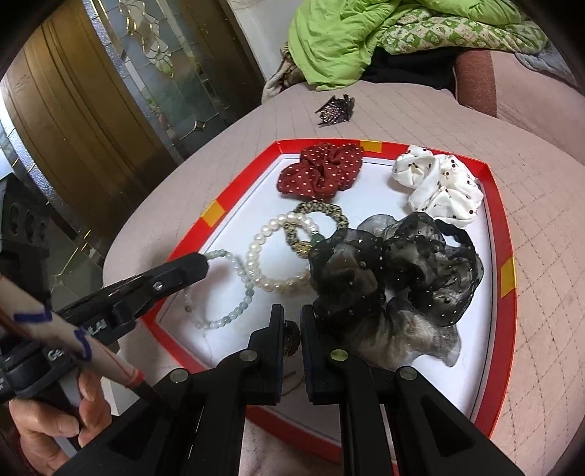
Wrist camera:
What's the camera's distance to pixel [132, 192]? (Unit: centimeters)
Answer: about 66.2 centimeters
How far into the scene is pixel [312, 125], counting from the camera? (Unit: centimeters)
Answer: about 35.1 centimeters
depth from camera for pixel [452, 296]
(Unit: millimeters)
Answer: about 81 millimeters
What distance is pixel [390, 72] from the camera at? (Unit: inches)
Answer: about 14.9 inches
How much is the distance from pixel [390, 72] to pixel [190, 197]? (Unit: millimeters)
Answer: about 545 millimeters
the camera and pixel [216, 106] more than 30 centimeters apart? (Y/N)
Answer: Y
